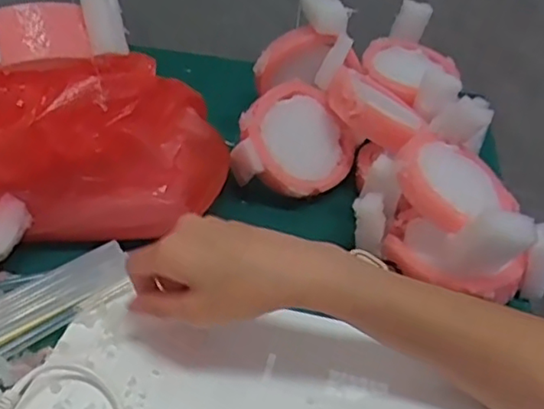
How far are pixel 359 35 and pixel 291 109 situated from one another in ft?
2.41

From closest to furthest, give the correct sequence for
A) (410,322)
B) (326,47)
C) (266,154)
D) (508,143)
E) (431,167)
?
(410,322) < (431,167) < (266,154) < (326,47) < (508,143)

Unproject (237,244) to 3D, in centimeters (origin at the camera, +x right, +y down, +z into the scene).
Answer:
(-1.8, 2.1, 32.3)

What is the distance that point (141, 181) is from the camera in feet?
1.47

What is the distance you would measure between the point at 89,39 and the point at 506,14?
854 mm

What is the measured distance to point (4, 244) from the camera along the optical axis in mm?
407

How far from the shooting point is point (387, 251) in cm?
45.0

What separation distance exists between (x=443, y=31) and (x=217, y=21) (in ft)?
1.34

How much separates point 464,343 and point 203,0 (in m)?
0.91

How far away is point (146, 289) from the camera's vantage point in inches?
14.19

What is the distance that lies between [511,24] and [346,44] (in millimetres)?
631

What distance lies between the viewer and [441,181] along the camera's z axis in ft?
1.43

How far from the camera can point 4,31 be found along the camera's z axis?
1.187 ft

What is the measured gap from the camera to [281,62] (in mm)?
545

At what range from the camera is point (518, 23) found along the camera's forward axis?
104.8 centimetres

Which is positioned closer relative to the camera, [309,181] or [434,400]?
[434,400]

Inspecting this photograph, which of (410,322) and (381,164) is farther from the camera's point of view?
(381,164)

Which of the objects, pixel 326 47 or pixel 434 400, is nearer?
pixel 434 400

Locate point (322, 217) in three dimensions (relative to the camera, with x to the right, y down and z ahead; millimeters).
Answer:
(43, 11, 519)

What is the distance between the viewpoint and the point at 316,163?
0.51m

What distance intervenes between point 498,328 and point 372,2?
0.88 meters

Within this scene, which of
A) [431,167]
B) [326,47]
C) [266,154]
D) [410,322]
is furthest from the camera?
[326,47]

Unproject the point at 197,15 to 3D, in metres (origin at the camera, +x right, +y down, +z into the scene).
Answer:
(-0.133, -0.340, 1.115)
